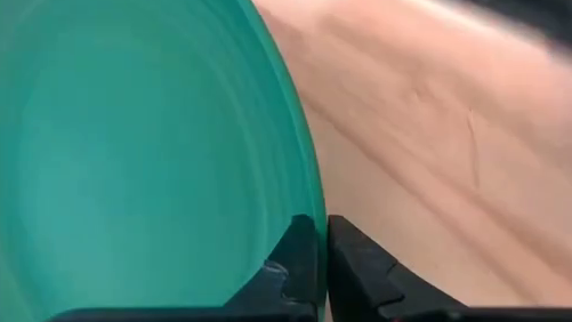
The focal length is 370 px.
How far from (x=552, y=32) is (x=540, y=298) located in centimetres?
8.3

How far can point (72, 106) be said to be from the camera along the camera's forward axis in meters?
0.14

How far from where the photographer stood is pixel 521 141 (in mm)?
116

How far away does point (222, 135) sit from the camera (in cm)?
12.6

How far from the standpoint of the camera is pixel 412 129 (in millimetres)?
136

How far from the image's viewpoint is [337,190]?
147mm

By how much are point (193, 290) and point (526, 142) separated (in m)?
0.12

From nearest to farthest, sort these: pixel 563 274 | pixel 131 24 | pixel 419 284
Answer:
pixel 419 284 → pixel 563 274 → pixel 131 24

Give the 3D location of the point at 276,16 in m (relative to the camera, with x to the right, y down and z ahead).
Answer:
(-0.004, -0.070, 0.180)

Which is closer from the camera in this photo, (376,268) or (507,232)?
(376,268)

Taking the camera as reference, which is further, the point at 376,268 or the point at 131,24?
the point at 131,24

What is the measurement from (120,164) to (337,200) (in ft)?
0.28

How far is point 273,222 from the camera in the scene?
12.2 centimetres

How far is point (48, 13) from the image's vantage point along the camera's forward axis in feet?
0.46

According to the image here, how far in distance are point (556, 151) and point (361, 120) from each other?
2.59 inches

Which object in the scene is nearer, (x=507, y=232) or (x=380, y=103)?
(x=507, y=232)

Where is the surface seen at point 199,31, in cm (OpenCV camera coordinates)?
(-2.8, -4.2, 12.0)

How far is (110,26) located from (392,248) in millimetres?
128

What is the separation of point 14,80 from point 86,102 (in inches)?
1.40

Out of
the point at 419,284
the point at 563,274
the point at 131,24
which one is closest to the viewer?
the point at 419,284

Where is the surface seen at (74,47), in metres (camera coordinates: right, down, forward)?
(-0.079, -0.042, 0.139)

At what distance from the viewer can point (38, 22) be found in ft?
0.46

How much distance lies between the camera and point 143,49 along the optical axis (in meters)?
0.13
